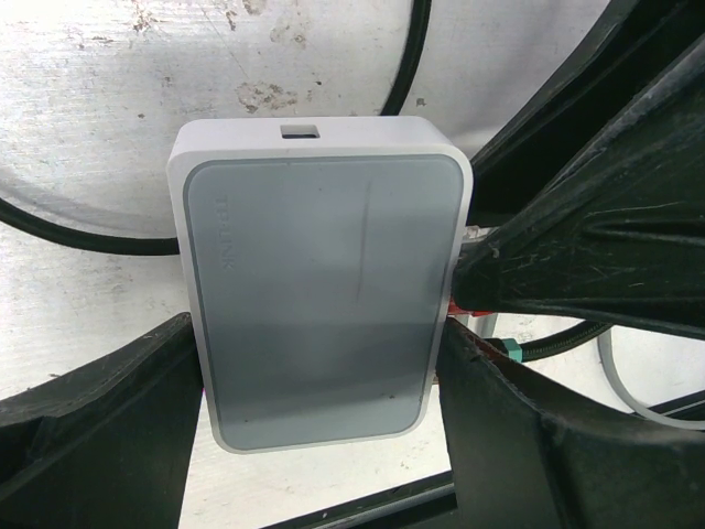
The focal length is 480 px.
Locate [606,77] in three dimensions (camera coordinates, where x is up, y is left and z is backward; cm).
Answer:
(5.1, -6.9, -13.1)

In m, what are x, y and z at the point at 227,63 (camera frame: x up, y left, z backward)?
(0.072, 0.045, -0.169)

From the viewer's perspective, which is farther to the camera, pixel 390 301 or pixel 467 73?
pixel 467 73

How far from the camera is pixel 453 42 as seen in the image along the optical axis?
19.8 cm

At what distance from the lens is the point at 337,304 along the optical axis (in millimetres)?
126

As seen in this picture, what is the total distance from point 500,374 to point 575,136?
0.269 ft

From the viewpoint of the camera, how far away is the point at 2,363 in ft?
0.58

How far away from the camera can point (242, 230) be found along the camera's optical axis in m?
0.11

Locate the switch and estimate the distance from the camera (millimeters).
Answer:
(317, 298), 123 millimeters

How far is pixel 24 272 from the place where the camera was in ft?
0.55

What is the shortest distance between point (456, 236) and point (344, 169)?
3.5 centimetres

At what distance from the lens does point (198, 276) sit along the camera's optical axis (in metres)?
0.11

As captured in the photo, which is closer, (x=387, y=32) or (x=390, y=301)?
(x=390, y=301)

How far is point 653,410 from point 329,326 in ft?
1.15

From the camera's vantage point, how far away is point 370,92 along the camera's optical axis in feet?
0.63

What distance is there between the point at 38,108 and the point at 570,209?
0.537 ft

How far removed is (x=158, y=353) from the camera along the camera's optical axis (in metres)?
0.11

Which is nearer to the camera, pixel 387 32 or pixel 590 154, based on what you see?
pixel 590 154
